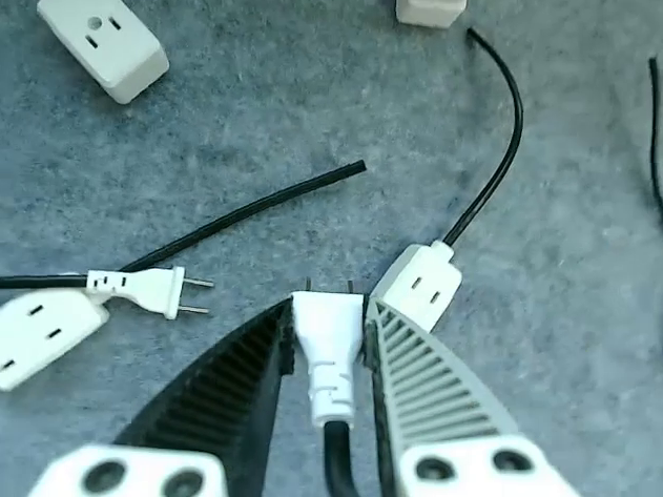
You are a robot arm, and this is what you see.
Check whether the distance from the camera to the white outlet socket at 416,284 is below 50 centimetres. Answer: yes
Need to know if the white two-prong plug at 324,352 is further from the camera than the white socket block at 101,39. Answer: no
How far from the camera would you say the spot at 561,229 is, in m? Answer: About 0.254 metres.
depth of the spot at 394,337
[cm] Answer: It's 11.4 centimetres away.
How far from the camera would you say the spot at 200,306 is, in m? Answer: 0.226 metres or so.
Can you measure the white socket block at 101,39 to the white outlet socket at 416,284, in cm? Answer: I get 17.2 centimetres.
